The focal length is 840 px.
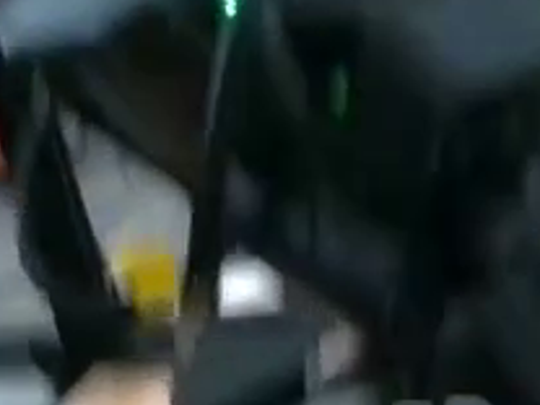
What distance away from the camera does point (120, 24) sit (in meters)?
0.212

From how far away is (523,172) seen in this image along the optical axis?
21.2 cm

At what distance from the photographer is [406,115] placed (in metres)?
0.195

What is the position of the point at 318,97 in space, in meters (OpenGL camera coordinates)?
(0.013, 0.025, -0.214)

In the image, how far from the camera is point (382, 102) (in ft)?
0.654

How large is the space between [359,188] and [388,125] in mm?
20

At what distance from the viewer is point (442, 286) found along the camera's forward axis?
19.5 cm

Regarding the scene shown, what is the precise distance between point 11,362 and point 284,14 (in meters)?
0.517

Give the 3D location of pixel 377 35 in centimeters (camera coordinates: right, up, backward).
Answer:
(2.5, 3.8, -19.6)

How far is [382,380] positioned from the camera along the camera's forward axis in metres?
0.194

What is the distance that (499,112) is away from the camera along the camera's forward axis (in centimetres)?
19.3

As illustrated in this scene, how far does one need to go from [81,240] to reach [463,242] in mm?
439

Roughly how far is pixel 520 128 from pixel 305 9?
5.9cm

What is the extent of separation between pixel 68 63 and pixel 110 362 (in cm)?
45.0

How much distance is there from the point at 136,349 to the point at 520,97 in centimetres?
48.6

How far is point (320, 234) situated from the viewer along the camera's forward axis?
213mm

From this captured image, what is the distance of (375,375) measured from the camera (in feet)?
0.637

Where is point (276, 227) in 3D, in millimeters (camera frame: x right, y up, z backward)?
(2, -7, -218)

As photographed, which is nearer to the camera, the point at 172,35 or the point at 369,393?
the point at 369,393
